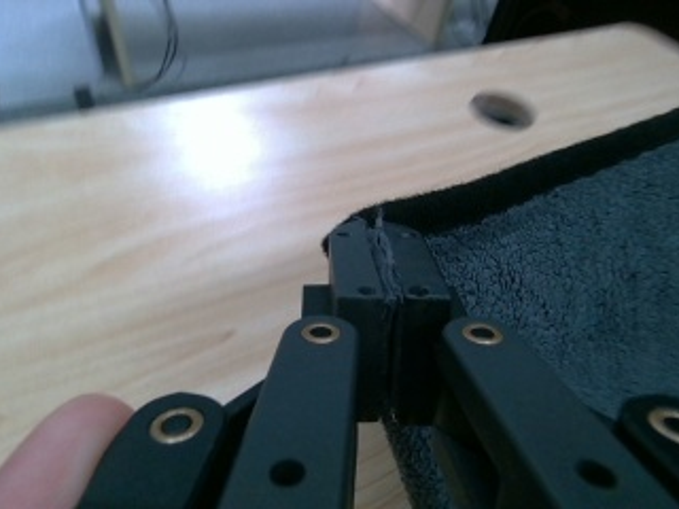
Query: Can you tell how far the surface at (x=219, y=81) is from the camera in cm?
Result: 139.9
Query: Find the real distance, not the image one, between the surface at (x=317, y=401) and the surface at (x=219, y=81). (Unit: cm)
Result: 149.4
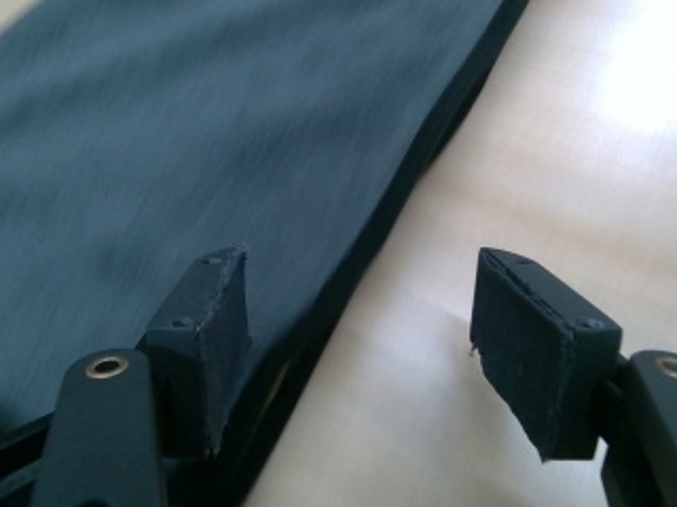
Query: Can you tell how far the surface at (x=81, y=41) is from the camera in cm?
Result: 19.0
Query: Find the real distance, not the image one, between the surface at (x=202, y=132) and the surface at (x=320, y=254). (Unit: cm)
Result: 7.1
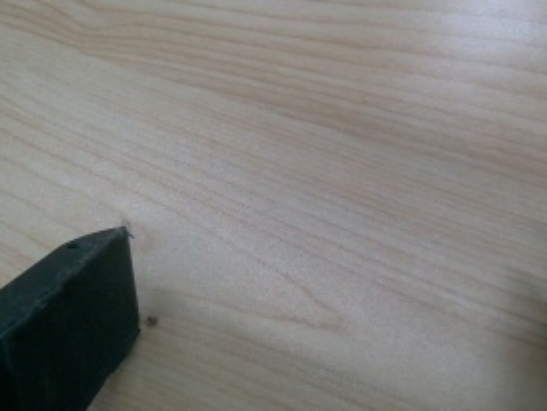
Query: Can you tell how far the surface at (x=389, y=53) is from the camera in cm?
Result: 14.8
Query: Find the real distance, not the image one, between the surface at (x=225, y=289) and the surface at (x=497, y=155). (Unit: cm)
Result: 9.0
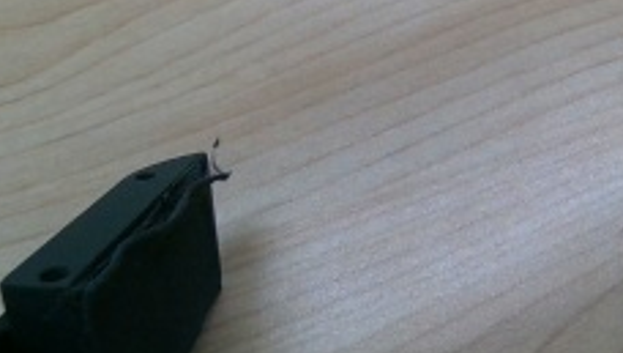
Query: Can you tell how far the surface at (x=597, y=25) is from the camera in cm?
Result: 11.9
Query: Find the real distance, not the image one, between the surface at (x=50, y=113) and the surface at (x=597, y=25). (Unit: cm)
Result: 11.5
